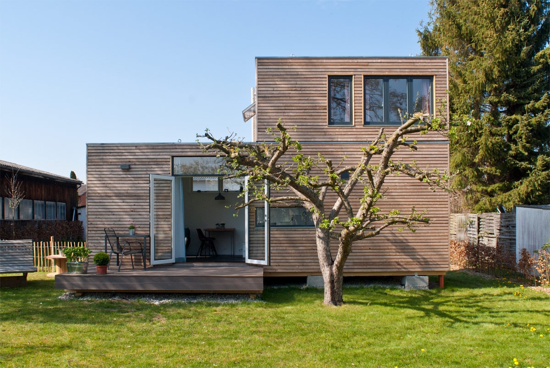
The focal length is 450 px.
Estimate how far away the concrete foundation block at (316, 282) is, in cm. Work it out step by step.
Edges: (306, 282), (323, 282)
Real size ≈ 38.9 cm
Size in the image = 323 - 306 = 17 px
Depth = focal length * real size / size in the image = 450 * 38.9 / 17 = 1029.7 cm
